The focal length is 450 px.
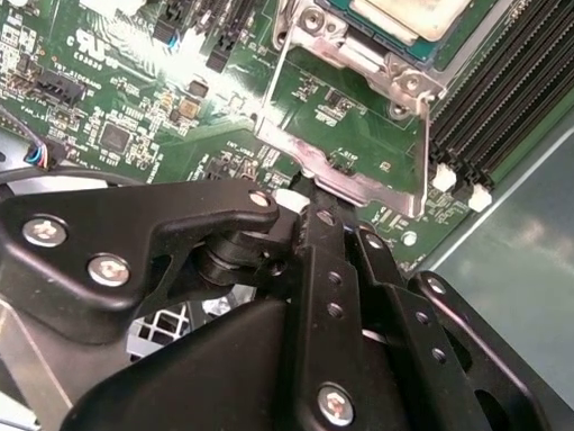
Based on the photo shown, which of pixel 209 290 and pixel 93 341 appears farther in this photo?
pixel 209 290

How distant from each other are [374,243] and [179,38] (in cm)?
10.1

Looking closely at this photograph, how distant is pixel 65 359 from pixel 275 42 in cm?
14.0

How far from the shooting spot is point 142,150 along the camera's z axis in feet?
0.657

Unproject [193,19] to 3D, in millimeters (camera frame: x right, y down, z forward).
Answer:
(-33, -70, 159)

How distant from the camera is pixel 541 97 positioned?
0.182 meters

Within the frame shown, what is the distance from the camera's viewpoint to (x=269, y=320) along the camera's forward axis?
82 millimetres

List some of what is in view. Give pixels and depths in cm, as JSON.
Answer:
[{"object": "cpu cover", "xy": [424, 136], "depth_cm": 18.9}]

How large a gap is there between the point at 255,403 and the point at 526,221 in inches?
6.50

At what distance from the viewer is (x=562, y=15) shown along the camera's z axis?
16.3 centimetres

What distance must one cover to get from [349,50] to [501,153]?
0.082 metres

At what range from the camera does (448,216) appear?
8.57 inches

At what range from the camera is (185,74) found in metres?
0.181

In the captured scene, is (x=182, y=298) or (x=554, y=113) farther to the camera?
(x=554, y=113)

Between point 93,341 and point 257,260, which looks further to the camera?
point 257,260

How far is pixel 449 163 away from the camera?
18.8 cm

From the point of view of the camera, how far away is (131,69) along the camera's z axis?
0.589ft

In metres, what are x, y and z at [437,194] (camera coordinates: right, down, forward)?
(0.071, -0.010, 0.211)
